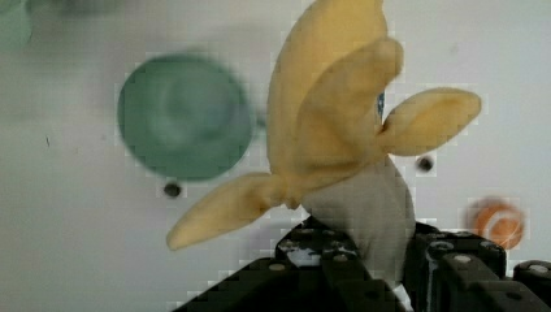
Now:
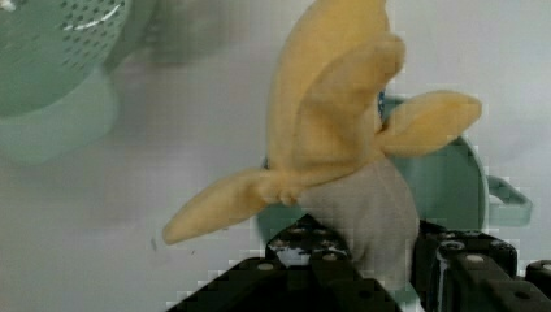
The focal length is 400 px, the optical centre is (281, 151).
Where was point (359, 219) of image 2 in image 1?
moved
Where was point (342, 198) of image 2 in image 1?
moved
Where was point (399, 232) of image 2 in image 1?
moved
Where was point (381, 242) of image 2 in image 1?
moved
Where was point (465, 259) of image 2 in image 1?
on the gripper
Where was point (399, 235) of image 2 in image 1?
moved
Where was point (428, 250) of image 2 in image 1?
on the gripper
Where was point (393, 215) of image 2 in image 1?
moved
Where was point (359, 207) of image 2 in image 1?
moved
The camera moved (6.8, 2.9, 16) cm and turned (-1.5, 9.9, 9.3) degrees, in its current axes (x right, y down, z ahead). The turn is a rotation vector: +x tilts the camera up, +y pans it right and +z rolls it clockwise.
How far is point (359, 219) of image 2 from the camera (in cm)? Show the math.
Match in image 1: it moved, so can't triangulate
Estimated depth ≈ 16.2 cm
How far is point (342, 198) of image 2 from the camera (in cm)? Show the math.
Match in image 1: it moved, so can't triangulate
Estimated depth ≈ 16.3 cm
